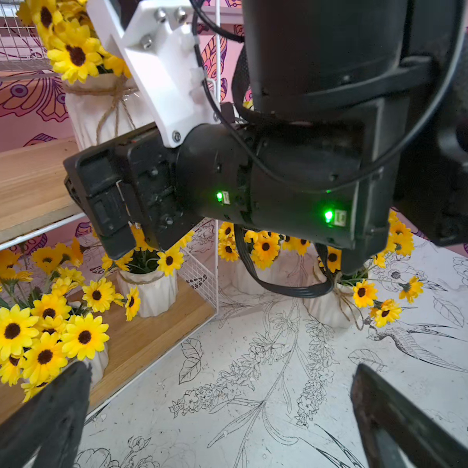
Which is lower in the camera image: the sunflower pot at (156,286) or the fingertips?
the fingertips
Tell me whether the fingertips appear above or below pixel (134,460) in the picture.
above
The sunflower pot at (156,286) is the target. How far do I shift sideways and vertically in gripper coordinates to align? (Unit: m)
left 0.095m, down 0.157m
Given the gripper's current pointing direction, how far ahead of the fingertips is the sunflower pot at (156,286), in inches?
9.7in
